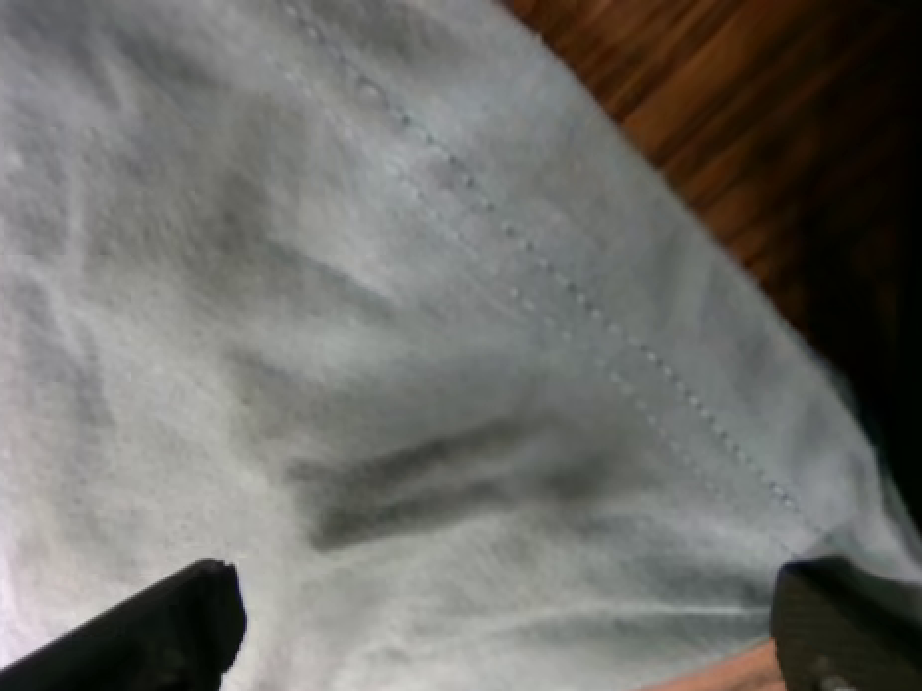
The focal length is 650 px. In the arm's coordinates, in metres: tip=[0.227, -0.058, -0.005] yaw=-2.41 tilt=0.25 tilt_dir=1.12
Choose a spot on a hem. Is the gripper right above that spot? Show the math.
Hem: at (678, 373)
Spot straight below the gripper: (519, 550)
Error right in the image ≈ 0.019 m
Error up in the image ≈ 0.035 m
Image right, in the arm's axes = (cos(yaw), sin(yaw)) = (cos(-2.41), sin(-2.41)) = (-0.744, -0.668)
Image up, in the arm's axes = (-sin(yaw), cos(yaw)) = (0.668, -0.744)
Move = error right * image right + error up * image up = 0.019 * (-0.744, -0.668) + 0.035 * (0.668, -0.744) = (0.009, -0.039) m
New position = tip + move = (0.227, -0.058) + (0.009, -0.039) = (0.236, -0.097) m
Length of the move = sqrt(0.009^2 + (-0.039)^2) = 0.040 m
Lined up (within 0.02 m)? 0.040 >= 0.02, so no
